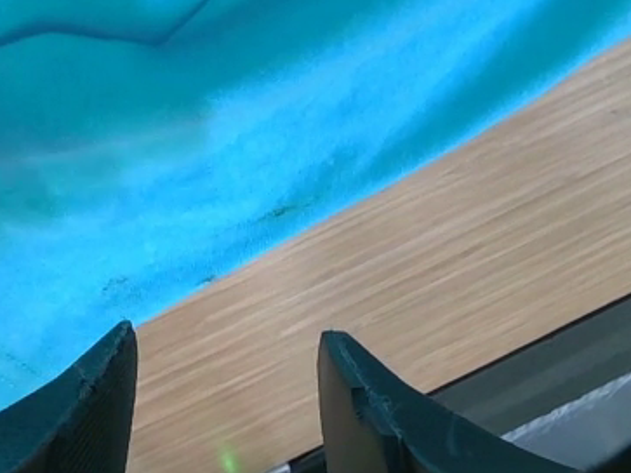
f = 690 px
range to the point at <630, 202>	30.4 centimetres
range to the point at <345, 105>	18.2 centimetres
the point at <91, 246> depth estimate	17.5 centimetres
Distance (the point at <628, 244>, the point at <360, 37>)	22.6 centimetres
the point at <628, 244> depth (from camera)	33.5 centimetres
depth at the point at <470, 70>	19.3 centimetres
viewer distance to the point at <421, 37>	17.8 centimetres
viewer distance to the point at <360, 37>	16.1 centimetres
